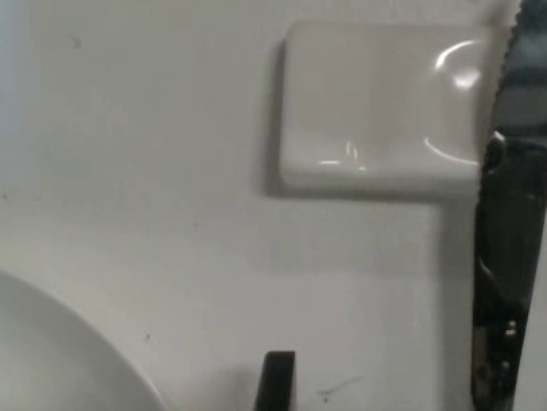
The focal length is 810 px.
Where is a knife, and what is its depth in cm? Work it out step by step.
Position in the image: (518, 156)
Edge pixels: (478, 205), (544, 215)
Size in pixels = √((544 − 478)² + (215 − 205)²) = 67 px
Actual size ≈ 1.7 cm
Depth = focal length × actual size / size in pixels = 810 × 1.7 / 67 = 20.6 cm
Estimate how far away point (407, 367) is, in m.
0.220
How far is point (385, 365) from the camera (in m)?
0.220
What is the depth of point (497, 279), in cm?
21.1
